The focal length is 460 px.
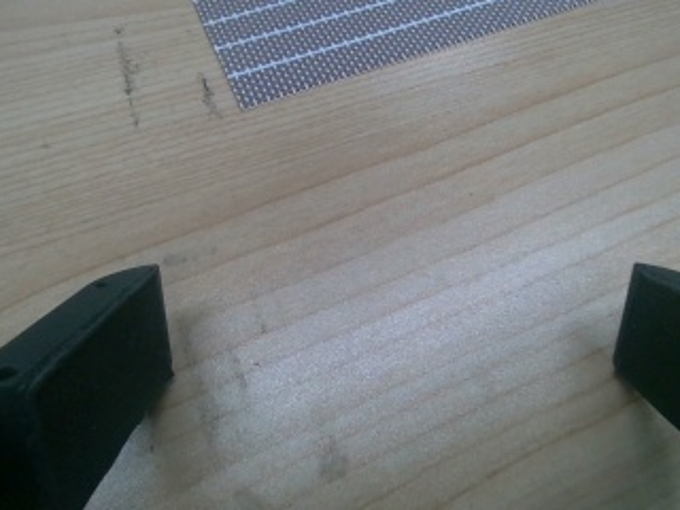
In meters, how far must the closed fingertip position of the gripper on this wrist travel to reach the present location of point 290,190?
0.034

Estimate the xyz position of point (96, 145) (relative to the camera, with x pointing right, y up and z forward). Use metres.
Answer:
(-0.067, 0.030, 0.127)

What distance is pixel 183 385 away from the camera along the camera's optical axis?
9.9 centimetres

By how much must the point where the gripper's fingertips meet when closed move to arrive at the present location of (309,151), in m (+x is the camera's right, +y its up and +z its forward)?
(-0.019, 0.035, 0.011)

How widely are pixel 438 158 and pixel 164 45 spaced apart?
9.2cm

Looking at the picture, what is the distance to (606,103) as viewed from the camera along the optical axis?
0.129 metres

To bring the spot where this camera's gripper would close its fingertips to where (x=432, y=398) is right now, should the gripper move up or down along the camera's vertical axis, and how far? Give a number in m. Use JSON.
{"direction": "down", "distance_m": 0.023}

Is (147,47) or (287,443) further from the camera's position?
(147,47)

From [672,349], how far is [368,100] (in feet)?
0.312

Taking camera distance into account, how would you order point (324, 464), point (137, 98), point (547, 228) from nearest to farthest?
point (324, 464) < point (547, 228) < point (137, 98)

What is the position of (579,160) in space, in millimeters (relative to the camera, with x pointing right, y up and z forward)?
(63, 25, 121)

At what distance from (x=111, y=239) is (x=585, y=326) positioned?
0.114 meters

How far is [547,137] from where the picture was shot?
0.125 m

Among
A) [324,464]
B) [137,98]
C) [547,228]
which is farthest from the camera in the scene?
[137,98]

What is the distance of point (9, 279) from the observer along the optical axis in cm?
11.0

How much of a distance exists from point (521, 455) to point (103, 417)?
77 millimetres

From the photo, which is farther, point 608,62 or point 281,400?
point 608,62

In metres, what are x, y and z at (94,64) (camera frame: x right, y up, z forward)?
(-0.075, 0.058, 0.140)

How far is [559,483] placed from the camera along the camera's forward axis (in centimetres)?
8.9

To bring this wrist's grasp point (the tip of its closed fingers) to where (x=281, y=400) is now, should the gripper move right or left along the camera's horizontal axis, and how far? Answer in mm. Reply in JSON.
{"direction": "left", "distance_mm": 23}

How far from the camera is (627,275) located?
108 millimetres

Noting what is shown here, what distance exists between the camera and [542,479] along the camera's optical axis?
0.090 meters

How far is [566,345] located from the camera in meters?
0.101

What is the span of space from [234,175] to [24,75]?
0.077m

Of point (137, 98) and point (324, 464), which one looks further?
point (137, 98)

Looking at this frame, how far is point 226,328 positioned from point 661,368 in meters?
0.083

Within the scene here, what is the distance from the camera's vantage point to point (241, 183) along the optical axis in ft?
0.395
